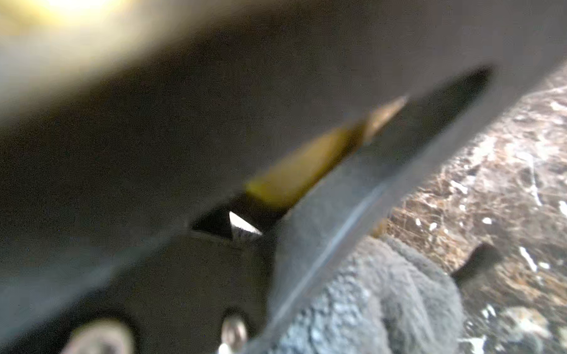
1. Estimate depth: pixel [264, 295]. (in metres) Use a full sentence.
The estimated depth of pixel [264, 295] from the camera is 0.067 m.
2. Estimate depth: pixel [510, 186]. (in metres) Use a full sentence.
The estimated depth of pixel [510, 186] from the camera is 0.112 m.
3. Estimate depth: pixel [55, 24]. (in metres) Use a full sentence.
The estimated depth of pixel [55, 24] from the camera is 0.035 m.
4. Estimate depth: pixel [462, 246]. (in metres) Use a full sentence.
The estimated depth of pixel [462, 246] from the camera is 0.117 m.
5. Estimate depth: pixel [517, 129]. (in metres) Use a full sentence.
The estimated depth of pixel [517, 129] from the camera is 0.114 m.
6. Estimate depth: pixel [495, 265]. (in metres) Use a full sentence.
The estimated depth of pixel [495, 265] from the camera is 0.110 m.
